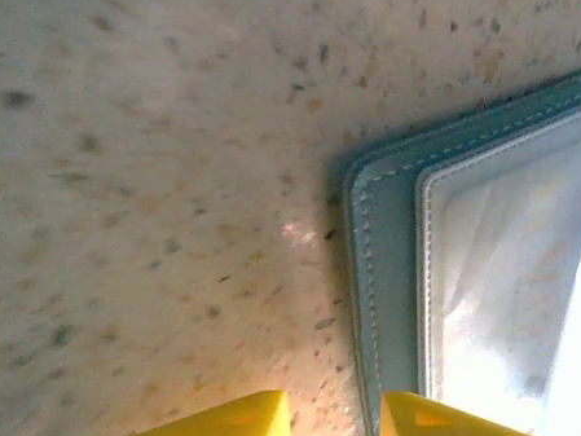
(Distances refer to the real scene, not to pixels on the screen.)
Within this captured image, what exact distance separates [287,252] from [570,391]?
0.094 m

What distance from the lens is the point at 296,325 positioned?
0.320ft

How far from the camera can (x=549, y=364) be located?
0.115m

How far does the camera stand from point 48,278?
7.3 cm

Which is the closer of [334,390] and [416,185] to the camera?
[416,185]

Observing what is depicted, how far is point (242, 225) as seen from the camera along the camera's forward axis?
8.3 centimetres

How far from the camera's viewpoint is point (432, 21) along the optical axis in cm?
8.4

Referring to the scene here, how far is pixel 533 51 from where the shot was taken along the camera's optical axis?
0.096m

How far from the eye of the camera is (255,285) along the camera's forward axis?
0.089 m

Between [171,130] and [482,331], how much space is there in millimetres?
69

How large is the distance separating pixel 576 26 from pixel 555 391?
0.289ft

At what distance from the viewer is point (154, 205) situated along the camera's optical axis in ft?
0.248

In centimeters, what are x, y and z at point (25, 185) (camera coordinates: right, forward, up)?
(-3.4, 6.7, 0.4)

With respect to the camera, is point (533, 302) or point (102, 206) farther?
point (533, 302)

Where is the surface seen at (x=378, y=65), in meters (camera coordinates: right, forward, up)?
(0.015, 0.082, 0.025)

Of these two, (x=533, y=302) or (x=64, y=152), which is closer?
(x=64, y=152)

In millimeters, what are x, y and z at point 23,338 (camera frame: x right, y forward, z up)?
(-38, 75, -17)

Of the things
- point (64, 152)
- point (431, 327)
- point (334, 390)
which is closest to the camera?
point (64, 152)

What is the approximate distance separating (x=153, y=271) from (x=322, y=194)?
3.1cm

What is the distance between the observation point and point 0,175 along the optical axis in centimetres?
6.5

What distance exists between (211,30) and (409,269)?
0.158 feet

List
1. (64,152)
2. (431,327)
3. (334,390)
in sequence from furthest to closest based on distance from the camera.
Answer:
(334,390)
(431,327)
(64,152)
